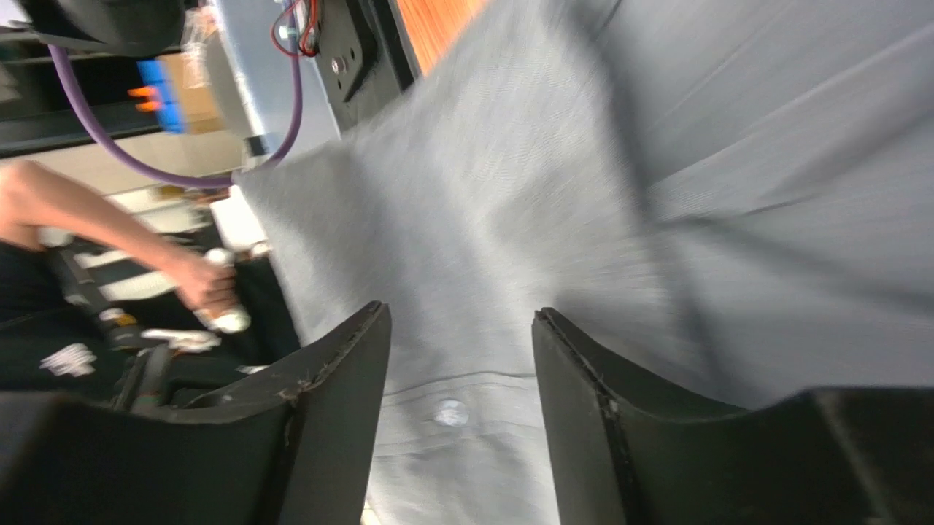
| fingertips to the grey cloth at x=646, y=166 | 0.071 metres |
